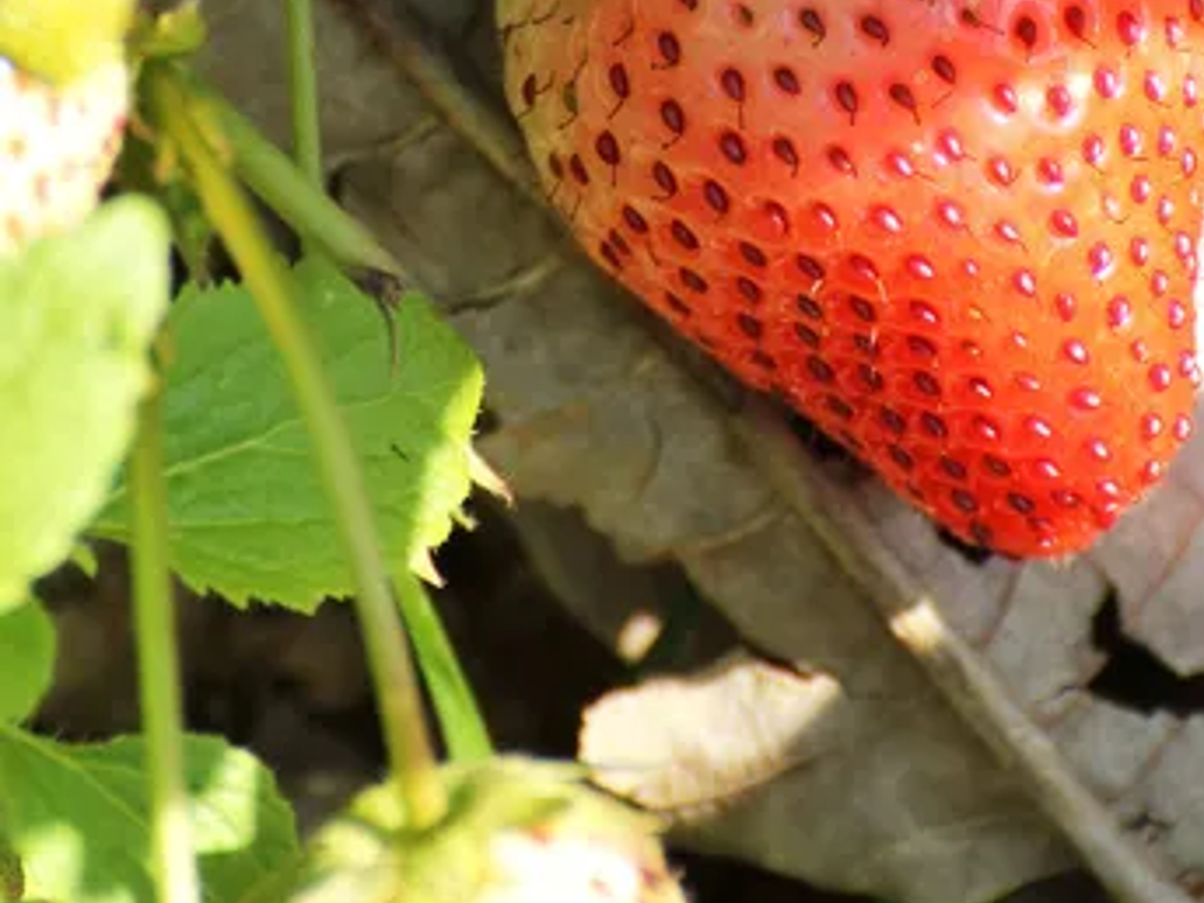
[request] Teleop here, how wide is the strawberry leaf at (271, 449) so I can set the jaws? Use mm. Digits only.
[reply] 17
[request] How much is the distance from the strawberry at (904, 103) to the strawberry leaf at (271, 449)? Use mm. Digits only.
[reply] 33
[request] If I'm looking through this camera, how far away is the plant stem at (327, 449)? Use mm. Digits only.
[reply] 148
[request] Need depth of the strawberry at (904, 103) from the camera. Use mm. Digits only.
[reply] 183
